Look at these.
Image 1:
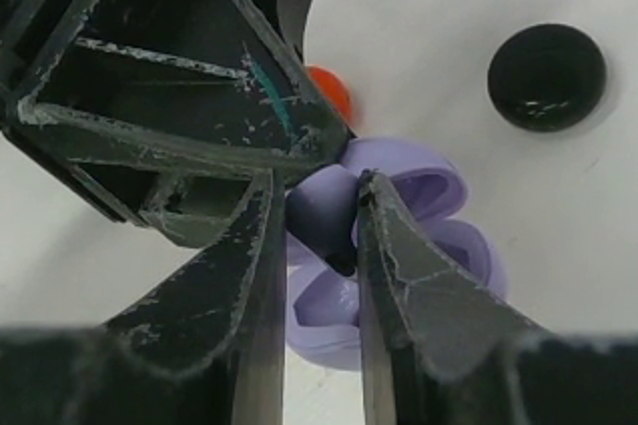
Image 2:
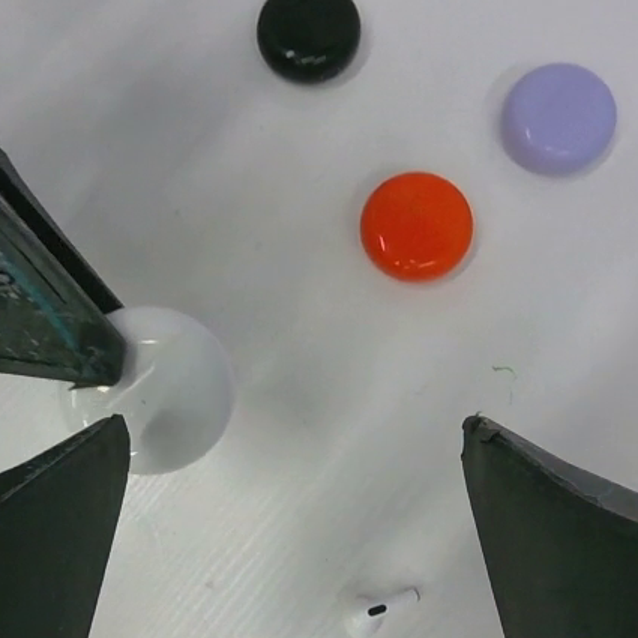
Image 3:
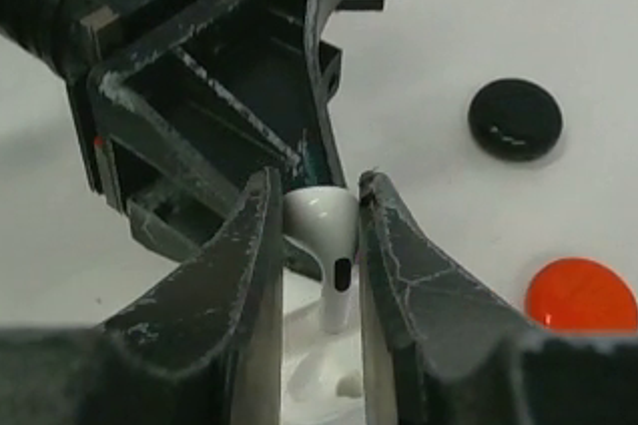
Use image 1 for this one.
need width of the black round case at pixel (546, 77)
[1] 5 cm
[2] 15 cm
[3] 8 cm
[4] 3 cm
[1]

